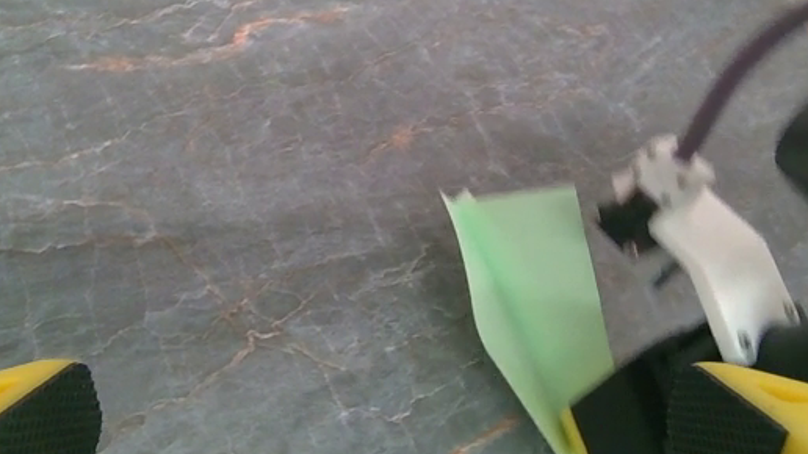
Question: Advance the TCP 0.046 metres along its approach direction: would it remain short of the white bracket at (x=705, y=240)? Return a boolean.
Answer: True

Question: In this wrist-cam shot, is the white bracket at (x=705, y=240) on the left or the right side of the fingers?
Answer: Right.

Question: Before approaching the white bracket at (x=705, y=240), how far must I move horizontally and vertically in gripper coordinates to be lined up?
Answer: Right 0.112 metres / down 0.045 metres.

